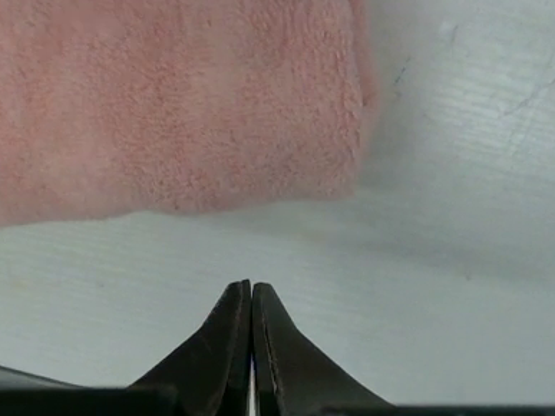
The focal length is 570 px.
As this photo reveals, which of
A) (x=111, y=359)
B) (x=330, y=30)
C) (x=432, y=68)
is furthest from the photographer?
(x=111, y=359)

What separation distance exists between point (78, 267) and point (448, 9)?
152 millimetres

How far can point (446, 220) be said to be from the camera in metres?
0.18

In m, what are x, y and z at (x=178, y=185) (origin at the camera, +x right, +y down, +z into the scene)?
(-0.026, -0.006, 0.149)

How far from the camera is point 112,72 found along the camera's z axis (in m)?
0.14

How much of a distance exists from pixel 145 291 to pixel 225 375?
13.1 cm

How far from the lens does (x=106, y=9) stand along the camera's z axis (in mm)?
141

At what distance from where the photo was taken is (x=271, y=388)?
0.08m

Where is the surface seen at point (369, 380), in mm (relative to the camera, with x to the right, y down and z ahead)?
(35, 66, 214)

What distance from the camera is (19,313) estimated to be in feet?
0.73

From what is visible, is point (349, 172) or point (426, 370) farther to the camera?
point (426, 370)

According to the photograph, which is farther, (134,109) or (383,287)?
(383,287)

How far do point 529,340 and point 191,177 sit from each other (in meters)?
0.13

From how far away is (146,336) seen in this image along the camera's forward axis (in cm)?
21.9

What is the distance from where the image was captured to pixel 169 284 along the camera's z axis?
0.21m

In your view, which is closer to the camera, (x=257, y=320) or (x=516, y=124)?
(x=257, y=320)

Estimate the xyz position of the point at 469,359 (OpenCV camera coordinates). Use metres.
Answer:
(0.069, 0.055, 0.204)

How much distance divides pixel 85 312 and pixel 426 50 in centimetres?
15.5

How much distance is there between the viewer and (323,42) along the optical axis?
0.13 metres

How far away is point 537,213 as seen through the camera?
0.17 meters

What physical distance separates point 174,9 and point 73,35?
0.03 meters

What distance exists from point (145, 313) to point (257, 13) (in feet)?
0.41

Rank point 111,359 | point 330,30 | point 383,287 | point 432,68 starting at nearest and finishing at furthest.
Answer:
point 330,30, point 432,68, point 383,287, point 111,359
